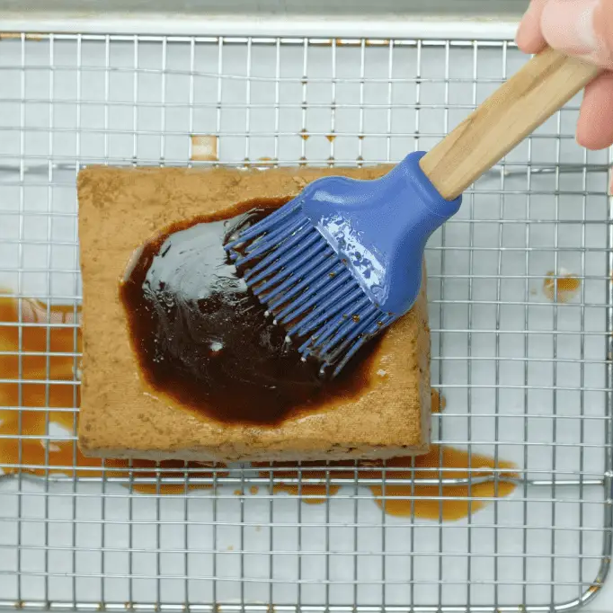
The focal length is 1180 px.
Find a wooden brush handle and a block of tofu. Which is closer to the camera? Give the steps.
Wooden brush handle: at (505, 119), depth ~ 35.0 cm
Block of tofu: at (174, 423), depth ~ 38.7 cm
Comparison: 35.0 < 38.7
Closer: wooden brush handle
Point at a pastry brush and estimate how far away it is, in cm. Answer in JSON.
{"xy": [386, 223], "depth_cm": 37.0}
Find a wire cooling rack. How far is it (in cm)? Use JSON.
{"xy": [243, 524], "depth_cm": 40.7}
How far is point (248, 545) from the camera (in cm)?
42.3
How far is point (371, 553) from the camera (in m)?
0.407
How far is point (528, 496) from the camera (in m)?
0.421
